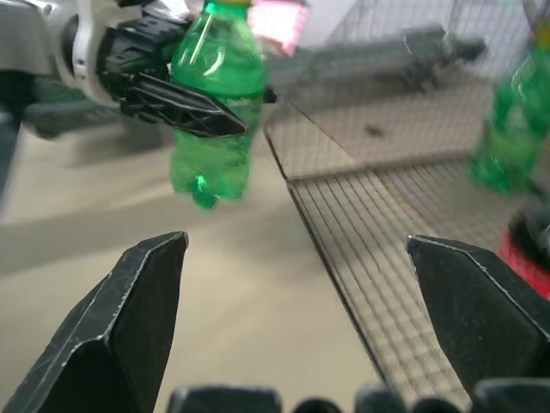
The photo places the bottle at pixel (x=216, y=93) at a depth of 20.4 cm.
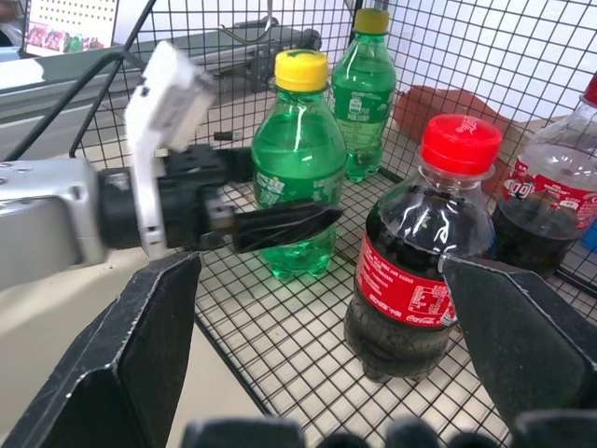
The photo places the twin green bottle at pixel (x=363, y=88) at a depth of 36.8 cm.
